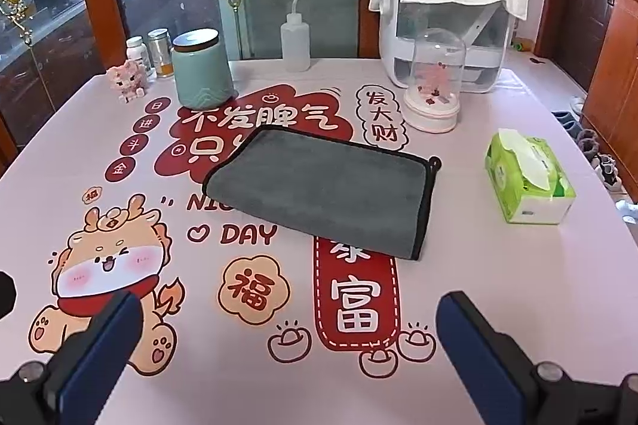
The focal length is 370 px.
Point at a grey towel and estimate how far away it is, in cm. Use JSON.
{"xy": [324, 190], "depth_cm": 49.7}
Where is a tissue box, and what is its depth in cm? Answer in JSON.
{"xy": [530, 178], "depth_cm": 40.2}
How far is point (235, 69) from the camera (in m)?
0.822
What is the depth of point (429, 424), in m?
0.279
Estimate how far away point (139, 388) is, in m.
0.319
